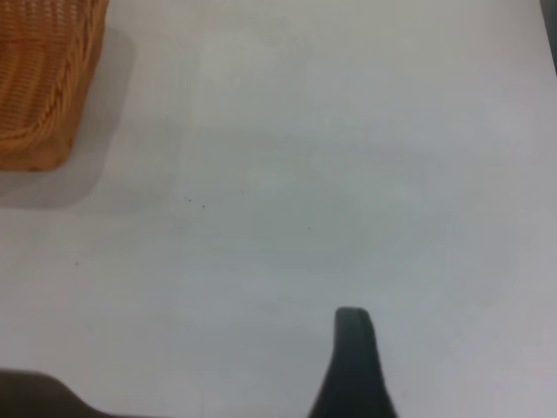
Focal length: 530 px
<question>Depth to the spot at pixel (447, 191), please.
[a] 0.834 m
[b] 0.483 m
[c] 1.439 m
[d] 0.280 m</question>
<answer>b</answer>
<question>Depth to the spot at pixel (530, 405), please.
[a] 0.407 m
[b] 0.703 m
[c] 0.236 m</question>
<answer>a</answer>
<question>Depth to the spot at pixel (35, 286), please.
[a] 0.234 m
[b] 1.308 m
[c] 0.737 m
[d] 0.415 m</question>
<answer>d</answer>
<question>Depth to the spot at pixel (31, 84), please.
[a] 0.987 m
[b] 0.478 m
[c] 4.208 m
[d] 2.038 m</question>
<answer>b</answer>
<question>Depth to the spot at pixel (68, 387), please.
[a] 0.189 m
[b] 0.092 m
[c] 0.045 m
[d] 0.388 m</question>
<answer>d</answer>
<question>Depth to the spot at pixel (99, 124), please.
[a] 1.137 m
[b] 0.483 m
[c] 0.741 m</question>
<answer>b</answer>
